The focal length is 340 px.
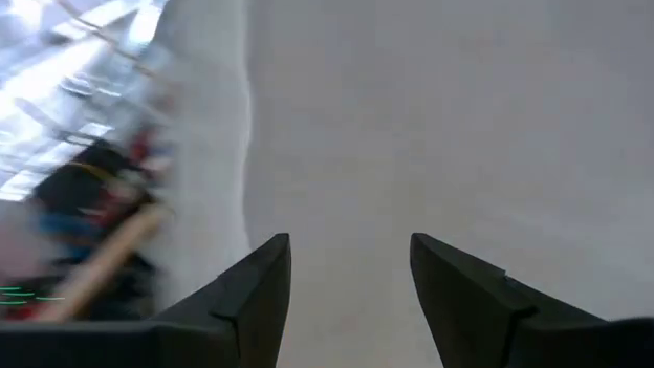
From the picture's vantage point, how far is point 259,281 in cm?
6.9

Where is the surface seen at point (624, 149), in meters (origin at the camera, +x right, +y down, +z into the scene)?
(0.219, -0.026, 0.248)

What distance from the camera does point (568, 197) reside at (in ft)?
0.82

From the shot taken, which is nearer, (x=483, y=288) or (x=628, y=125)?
(x=483, y=288)

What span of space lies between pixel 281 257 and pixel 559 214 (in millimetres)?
246

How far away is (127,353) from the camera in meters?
0.04

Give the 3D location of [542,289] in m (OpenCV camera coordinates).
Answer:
(0.140, 0.069, 0.217)

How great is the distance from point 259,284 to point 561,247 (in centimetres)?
23.8

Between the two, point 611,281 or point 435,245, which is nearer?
point 435,245

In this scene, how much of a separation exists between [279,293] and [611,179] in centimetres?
26.9

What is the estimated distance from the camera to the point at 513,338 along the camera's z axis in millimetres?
60

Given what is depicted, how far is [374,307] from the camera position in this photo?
0.29 meters

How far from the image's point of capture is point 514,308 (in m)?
0.06

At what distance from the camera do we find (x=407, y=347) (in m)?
0.25

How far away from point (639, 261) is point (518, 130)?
0.13m

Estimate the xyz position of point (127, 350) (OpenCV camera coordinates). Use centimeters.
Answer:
(-2.1, 1.8, 3.6)

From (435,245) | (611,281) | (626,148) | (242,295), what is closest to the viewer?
(242,295)

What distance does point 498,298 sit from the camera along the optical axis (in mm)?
64

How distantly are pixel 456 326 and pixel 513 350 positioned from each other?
0.067ft

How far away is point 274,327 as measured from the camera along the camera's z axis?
7.6 centimetres

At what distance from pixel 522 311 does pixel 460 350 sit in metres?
0.03

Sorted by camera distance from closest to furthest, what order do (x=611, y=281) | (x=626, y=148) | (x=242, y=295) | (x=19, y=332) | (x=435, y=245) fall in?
(x=19, y=332) → (x=242, y=295) → (x=435, y=245) → (x=611, y=281) → (x=626, y=148)
